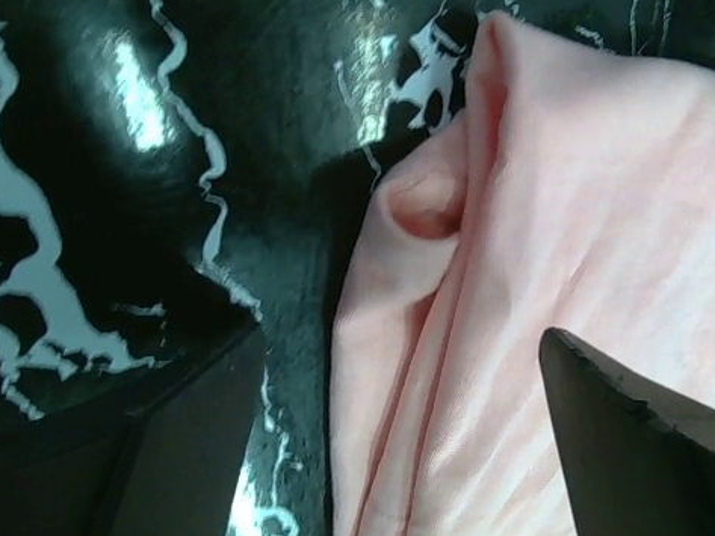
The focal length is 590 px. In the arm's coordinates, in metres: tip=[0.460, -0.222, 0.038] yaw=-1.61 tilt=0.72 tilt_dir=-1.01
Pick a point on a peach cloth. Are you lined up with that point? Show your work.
Peach cloth: at (679, 215)
Going straight down, the gripper lands at: (372, 320)
Error right in the picture: about 0.112 m
Error up in the picture: about 0.010 m
Picture right, in the arm's axes = (cos(yaw), sin(yaw)) = (cos(-1.61), sin(-1.61)) = (-0.039, -0.999)
Picture up, in the arm's axes = (-sin(yaw), cos(yaw)) = (0.999, -0.039)
Move = error right * picture right + error up * picture up = 0.112 * (-0.039, -0.999) + 0.010 * (0.999, -0.039) = (0.006, -0.112) m
New position = tip + move = (0.460, -0.222) + (0.006, -0.112) = (0.466, -0.334) m
Distance to move = sqrt(0.006^2 + (-0.112)^2) = 0.112 m
Lined up (within 0.02 m)? 0.112 >= 0.02, so no
